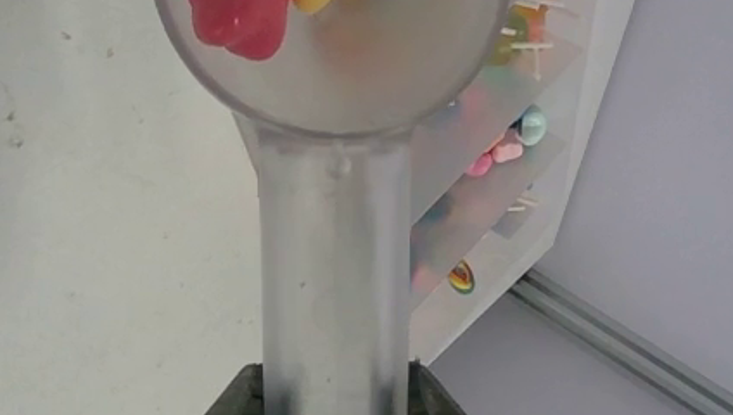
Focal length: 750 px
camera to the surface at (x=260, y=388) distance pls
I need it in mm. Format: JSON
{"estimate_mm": 121}
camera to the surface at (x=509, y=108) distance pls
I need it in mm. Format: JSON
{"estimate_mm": 369}
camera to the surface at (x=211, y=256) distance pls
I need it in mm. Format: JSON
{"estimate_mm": 323}
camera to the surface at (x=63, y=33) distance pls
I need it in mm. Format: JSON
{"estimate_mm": 217}
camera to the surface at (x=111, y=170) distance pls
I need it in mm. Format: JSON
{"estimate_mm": 255}
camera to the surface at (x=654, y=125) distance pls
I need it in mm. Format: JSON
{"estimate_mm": 613}
